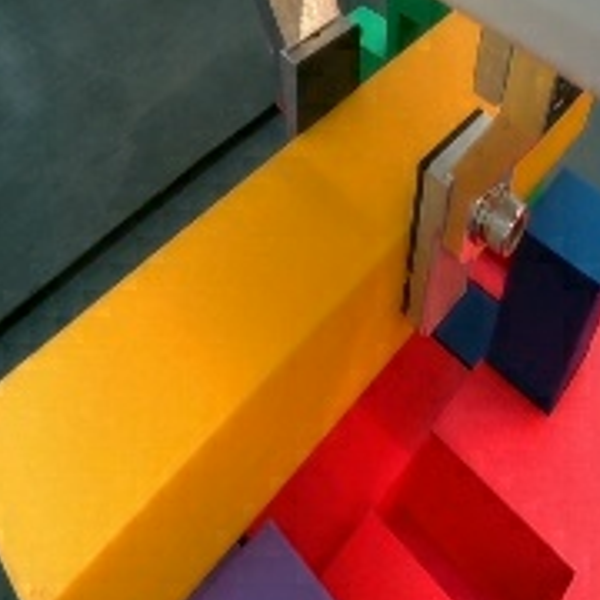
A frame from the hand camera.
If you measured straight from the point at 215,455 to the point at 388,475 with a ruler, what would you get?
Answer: ~11.6 centimetres
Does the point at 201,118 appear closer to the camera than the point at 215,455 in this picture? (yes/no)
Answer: no
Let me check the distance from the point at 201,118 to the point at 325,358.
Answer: ~28.3 centimetres
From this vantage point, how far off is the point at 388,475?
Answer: ~19.8 centimetres
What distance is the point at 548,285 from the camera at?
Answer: ~16.8 centimetres
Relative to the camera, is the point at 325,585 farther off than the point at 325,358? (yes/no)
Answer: yes
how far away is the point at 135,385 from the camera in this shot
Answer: ~10.0 centimetres
